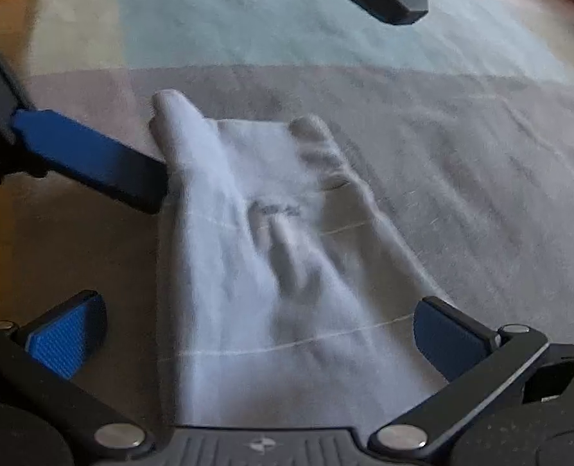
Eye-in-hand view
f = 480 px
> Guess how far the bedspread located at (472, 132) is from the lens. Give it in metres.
The bedspread located at (472, 132) sits about 0.282 m away.
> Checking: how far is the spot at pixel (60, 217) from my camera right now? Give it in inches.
I'd estimate 6.7 in.
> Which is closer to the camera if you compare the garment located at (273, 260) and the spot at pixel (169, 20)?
It's the garment located at (273, 260).
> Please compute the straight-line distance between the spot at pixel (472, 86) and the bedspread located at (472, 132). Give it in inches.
The distance is about 2.6 in.
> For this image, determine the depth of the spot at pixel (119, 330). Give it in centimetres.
Estimated at 15.0 cm.
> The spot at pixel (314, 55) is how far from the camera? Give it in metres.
I'd estimate 0.289 m.
